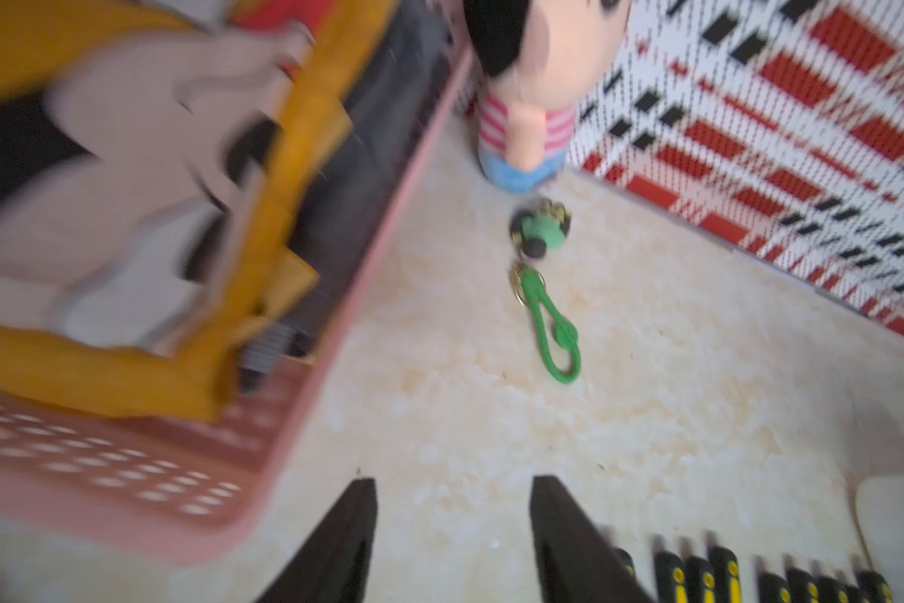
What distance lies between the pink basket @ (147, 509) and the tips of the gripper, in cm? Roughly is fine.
10 cm
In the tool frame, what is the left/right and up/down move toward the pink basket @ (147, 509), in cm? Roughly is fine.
10 cm to the left, then 2 cm down
